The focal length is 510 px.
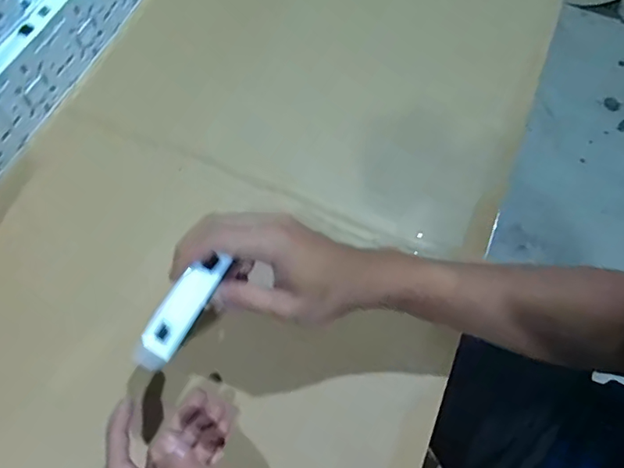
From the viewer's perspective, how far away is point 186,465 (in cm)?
34.6

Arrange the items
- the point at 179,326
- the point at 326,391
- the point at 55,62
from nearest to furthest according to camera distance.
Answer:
the point at 179,326
the point at 326,391
the point at 55,62

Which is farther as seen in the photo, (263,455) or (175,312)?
(263,455)

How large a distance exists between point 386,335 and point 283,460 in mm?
137

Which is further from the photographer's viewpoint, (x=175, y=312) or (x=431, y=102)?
(x=431, y=102)

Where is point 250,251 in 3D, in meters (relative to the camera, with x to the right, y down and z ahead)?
(-0.043, 0.012, 0.361)

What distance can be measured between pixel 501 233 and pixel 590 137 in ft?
1.476

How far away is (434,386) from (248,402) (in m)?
0.163

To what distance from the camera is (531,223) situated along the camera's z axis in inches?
55.20

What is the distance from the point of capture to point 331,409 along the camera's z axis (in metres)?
0.455

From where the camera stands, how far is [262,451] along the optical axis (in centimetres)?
43.2

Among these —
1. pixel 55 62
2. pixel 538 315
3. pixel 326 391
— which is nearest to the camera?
pixel 538 315

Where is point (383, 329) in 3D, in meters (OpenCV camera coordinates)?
(0.064, 0.085, 0.464)

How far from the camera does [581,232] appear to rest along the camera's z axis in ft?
4.666

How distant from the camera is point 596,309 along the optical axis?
40.0cm

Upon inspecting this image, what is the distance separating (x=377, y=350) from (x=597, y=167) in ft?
4.436

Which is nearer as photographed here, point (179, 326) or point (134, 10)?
point (179, 326)

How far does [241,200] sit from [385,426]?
25.6cm

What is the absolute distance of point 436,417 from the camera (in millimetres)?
453

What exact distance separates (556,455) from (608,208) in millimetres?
1253

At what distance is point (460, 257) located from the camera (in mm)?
506

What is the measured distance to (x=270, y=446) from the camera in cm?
43.5

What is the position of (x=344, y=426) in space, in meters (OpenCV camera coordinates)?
(0.028, 0.167, 0.451)
